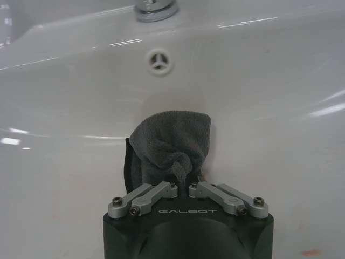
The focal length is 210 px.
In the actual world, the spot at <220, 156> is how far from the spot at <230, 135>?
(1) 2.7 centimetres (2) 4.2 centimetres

1

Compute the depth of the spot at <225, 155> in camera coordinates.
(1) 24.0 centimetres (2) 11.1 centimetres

1

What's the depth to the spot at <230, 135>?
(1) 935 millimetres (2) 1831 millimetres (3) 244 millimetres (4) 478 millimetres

3

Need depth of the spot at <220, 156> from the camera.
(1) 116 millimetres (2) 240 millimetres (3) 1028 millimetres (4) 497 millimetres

2

